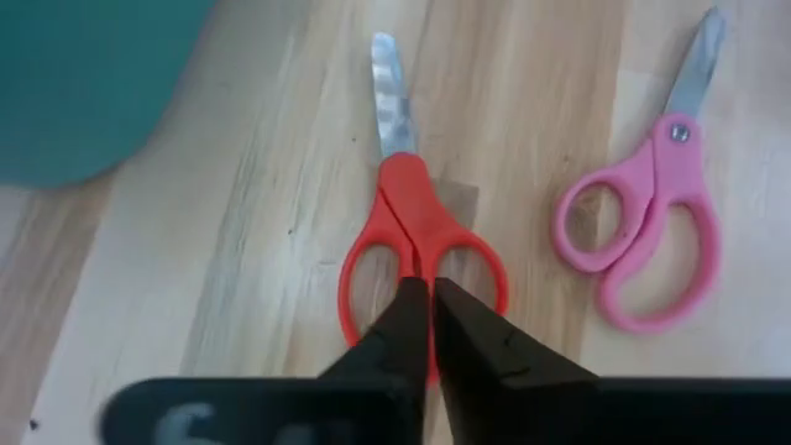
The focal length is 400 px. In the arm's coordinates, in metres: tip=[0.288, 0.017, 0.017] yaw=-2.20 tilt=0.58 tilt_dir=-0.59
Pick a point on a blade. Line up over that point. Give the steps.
Blade: at (391, 99)
Where the gripper would land: (430, 301)
Gap right in the image ≈ -0.013 m
Gap up in the image ≈ 0.071 m
Image right, in the arm's axes = (cos(yaw), sin(yaw)) = (cos(-2.20), sin(-2.20)) = (-0.589, -0.808)
Image up, in the arm's axes = (-sin(yaw), cos(yaw)) = (0.808, -0.589)
Move = gap right · image right + gap up · image up = -0.013 · (-0.589, -0.808) + 0.071 · (0.808, -0.589) = (0.065, -0.031) m
Target = tip + move = (0.288, 0.017) + (0.065, -0.031) = (0.353, -0.014) m
Length of the move = √(0.065² + (-0.031)²) = 0.072 m
Lined up already (within 0.02 m)? 0.072 ≥ 0.02, so no
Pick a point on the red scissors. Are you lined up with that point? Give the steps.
Red scissors: at (420, 216)
Where the gripper would land: (430, 301)
Gap right in the image ≈ -0.003 m
Gap up in the image ≈ 0.028 m
Image right, in the arm's axes = (cos(yaw), sin(yaw)) = (cos(-2.20), sin(-2.20)) = (-0.589, -0.808)
Image up, in the arm's axes = (-sin(yaw), cos(yaw)) = (0.808, -0.589)
Move = gap right · image right + gap up · image up = -0.003 · (-0.589, -0.808) + 0.028 · (0.808, -0.589) = (0.024, -0.014) m
Target = tip + move = (0.288, 0.017) + (0.024, -0.014) = (0.312, 0.003) m
Length of the move = √(0.024² + (-0.014)²) = 0.028 m
Lined up (within 0.02 m)? 0.028 ≥ 0.02, so no
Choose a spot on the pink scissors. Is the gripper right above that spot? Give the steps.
Pink scissors: at (643, 235)
Where the gripper would land: (430, 301)
Gap right in the image ≈ 0.074 m
Gap up in the image ≈ 0.021 m
Image right, in the arm's axes = (cos(yaw), sin(yaw)) = (cos(-2.20), sin(-2.20)) = (-0.589, -0.808)
Image up, in the arm's axes = (-sin(yaw), cos(yaw)) = (0.808, -0.589)
Move = gap right · image right + gap up · image up = 0.074 · (-0.589, -0.808) + 0.021 · (0.808, -0.589) = (-0.027, -0.072) m
Target = tip + move = (0.288, 0.017) + (-0.027, -0.072) = (0.261, -0.055) m
Length of the move = √((-0.027)² + (-0.072)²) = 0.077 m
Lined up (within 0.02 m)? 0.077 ≥ 0.02, so no
